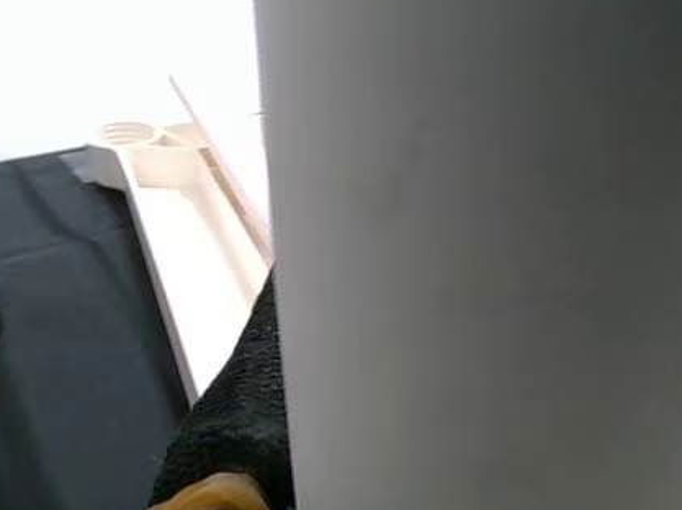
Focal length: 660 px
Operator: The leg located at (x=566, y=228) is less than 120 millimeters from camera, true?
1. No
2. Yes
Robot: 2. Yes
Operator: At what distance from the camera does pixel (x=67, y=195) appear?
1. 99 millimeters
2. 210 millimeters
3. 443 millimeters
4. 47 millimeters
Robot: 3. 443 millimeters
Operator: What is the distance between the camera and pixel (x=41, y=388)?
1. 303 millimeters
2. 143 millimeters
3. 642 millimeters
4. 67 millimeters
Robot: 1. 303 millimeters
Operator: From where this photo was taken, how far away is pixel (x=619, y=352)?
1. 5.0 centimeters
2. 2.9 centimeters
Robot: 1. 5.0 centimeters
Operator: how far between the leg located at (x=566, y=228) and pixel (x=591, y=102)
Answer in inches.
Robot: 0.4 inches
